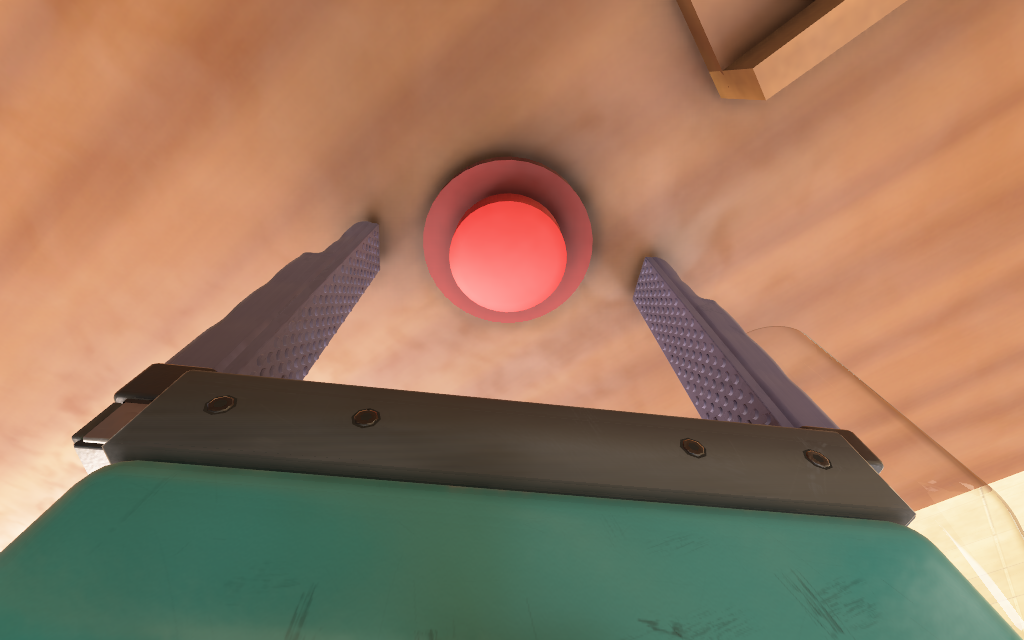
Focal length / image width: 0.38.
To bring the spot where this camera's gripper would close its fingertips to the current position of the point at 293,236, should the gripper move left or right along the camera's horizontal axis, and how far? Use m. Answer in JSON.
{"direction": "left", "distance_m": 0.107}

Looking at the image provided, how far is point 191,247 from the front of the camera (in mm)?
205

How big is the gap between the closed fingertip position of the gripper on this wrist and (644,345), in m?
0.09

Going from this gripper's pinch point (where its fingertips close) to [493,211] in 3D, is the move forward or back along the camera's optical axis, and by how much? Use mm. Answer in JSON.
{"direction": "back", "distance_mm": 34}

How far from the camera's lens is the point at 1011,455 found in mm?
282

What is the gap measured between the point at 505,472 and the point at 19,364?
0.33 metres

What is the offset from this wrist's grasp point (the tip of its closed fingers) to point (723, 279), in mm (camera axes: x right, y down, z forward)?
(110, 7, 10)

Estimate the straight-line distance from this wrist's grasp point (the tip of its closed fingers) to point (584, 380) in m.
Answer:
0.09

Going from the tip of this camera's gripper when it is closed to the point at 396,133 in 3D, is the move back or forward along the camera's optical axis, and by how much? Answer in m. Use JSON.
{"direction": "back", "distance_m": 0.025}

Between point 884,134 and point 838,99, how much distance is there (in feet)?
0.10

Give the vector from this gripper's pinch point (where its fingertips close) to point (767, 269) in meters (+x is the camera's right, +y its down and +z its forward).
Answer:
(0.132, 0.002, 0.007)

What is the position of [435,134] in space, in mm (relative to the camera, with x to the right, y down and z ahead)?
(-33, -81, 181)

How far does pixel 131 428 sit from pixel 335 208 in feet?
0.50

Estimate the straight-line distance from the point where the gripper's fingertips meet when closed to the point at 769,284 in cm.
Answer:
13.6

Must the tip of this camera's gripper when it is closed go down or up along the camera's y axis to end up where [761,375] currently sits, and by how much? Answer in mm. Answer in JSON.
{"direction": "down", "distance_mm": 44}

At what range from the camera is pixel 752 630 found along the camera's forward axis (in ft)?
0.16

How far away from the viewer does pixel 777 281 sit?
0.22m

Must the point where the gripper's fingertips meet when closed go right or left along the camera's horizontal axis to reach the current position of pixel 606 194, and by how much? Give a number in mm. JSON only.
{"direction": "right", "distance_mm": 44}

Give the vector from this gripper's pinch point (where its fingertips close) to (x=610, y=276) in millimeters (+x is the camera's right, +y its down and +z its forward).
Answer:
(51, 6, 9)

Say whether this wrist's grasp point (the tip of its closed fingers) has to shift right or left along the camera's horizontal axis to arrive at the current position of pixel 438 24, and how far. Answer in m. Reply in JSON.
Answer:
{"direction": "left", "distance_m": 0.029}
